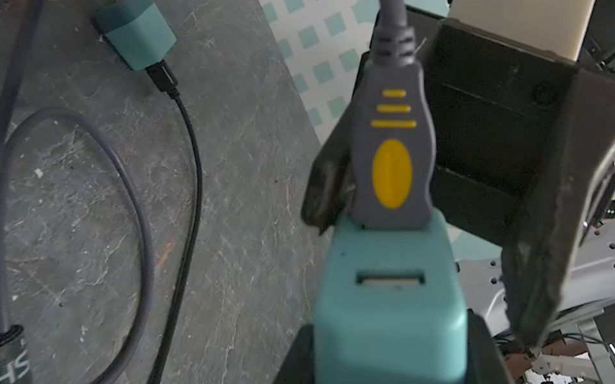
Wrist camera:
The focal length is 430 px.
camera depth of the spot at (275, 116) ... 0.565m.
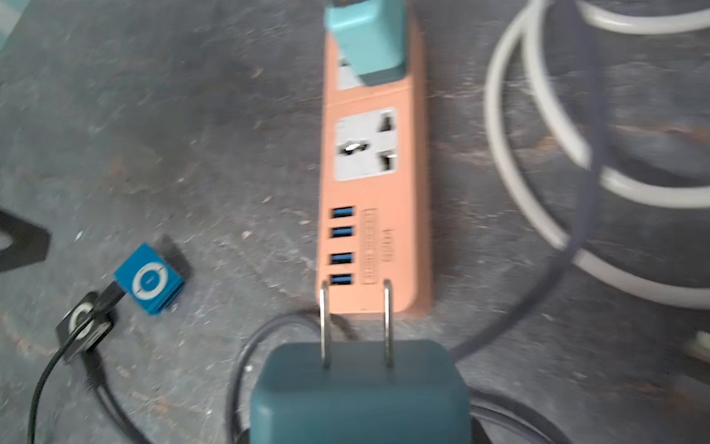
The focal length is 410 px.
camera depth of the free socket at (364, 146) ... 0.210m.
